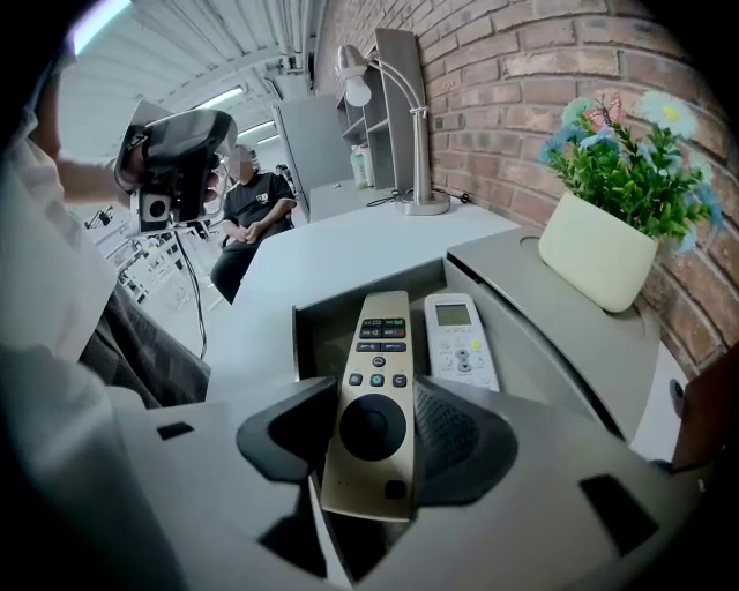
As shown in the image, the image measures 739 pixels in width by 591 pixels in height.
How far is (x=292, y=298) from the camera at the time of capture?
0.788ft

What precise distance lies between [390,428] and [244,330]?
0.225 meters

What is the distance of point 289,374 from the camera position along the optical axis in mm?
155

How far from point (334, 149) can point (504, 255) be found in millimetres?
1774

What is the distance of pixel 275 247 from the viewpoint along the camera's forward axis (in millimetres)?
393

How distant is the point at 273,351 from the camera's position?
17.7cm

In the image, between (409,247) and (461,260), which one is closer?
(461,260)

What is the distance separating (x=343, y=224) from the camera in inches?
16.69

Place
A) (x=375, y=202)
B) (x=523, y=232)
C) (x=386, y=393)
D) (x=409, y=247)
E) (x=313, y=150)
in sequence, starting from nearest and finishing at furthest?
(x=386, y=393), (x=523, y=232), (x=409, y=247), (x=375, y=202), (x=313, y=150)

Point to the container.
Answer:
(543,313)

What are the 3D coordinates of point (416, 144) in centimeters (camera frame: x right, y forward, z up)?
(9.9, 33.5, 35.0)

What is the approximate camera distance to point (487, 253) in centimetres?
17.3

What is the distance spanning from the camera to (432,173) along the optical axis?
1.806ft

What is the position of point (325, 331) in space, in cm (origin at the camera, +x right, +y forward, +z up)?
(-5.3, 18.3, -4.2)

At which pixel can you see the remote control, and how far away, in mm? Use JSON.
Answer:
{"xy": [372, 405], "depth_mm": 95}

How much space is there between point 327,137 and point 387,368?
1.861 meters

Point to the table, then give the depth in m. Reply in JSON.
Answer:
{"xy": [336, 248], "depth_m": 0.330}

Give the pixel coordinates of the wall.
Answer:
(520,70)

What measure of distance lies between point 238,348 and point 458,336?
0.822 feet

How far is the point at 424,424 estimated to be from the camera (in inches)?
3.38

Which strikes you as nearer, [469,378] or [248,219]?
[469,378]
